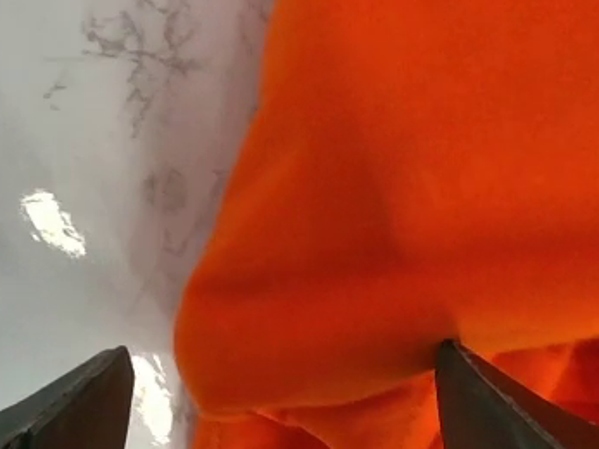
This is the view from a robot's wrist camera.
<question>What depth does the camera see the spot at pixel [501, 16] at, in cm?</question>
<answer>14.5 cm</answer>
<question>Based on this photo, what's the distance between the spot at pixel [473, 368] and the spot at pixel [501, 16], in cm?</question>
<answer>7.4 cm</answer>
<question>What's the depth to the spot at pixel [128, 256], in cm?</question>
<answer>17.8 cm</answer>
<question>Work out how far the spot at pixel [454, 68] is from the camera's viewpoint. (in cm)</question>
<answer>14.6 cm</answer>
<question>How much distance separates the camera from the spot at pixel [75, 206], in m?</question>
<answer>0.169 m</answer>
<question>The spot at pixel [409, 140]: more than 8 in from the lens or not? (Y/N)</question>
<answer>N</answer>
